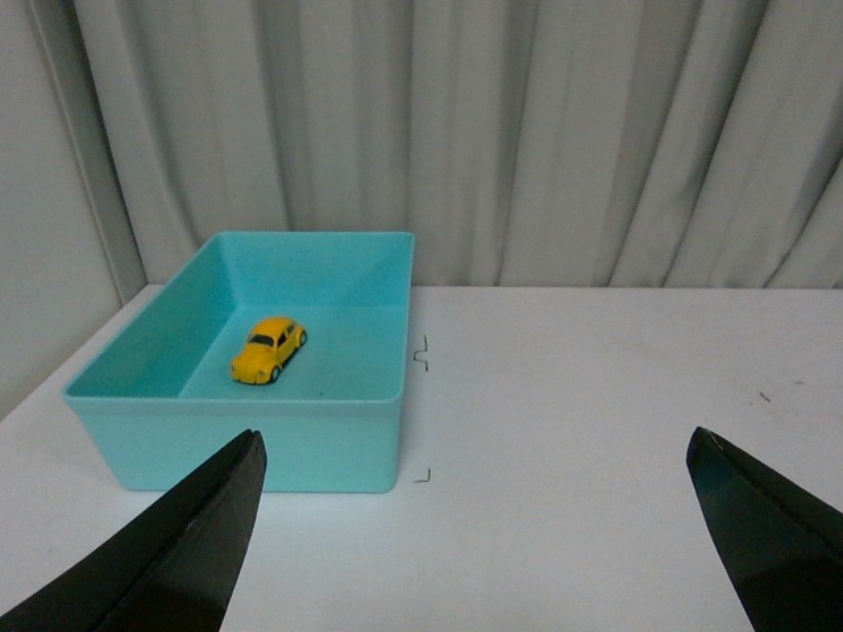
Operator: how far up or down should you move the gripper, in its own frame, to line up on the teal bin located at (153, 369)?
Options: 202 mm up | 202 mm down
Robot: 202 mm down
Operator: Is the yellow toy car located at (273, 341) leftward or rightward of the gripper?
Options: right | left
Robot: left
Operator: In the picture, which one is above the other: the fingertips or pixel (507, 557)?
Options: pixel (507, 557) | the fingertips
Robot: the fingertips
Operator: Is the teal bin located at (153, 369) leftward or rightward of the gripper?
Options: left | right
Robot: left
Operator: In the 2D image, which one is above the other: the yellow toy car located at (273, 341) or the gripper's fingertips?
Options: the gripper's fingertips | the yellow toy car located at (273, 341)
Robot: the yellow toy car located at (273, 341)
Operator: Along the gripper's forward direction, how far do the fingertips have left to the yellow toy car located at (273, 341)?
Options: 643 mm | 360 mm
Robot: 360 mm
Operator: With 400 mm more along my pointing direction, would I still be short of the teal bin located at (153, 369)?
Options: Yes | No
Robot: No
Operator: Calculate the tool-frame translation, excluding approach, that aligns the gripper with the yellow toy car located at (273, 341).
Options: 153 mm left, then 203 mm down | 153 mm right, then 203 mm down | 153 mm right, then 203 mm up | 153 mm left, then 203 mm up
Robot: 153 mm left, then 203 mm down
